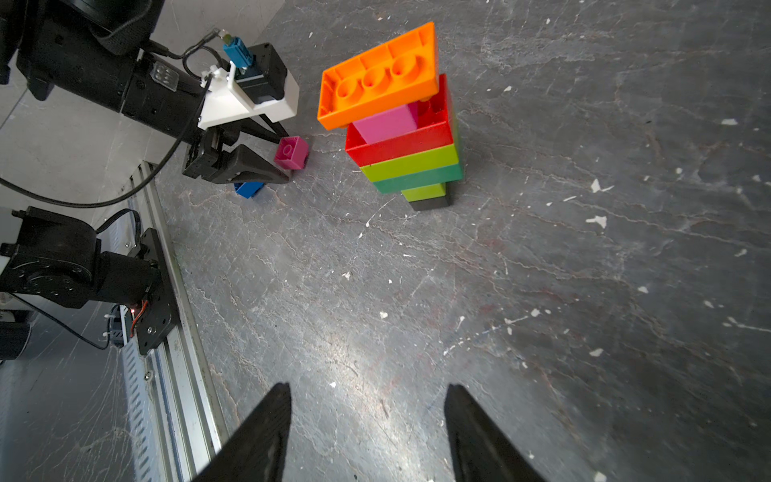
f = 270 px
the wide orange brick at (380, 75), width
A rough figure will do. Tell me briefly.
Width-wise, the wide orange brick at (380, 75) comes in at 0.03 m.

Can you estimate how long the wide orange brick at (380, 75) is? A rough figure will do. Tell me briefly.
Lengthwise, the wide orange brick at (380, 75) comes in at around 0.06 m.

Find the depth of the wide orange brick at (380, 75). A rough figure will do. Tell me briefly.
Along the camera's viewing axis, the wide orange brick at (380, 75) is 0.14 m out.

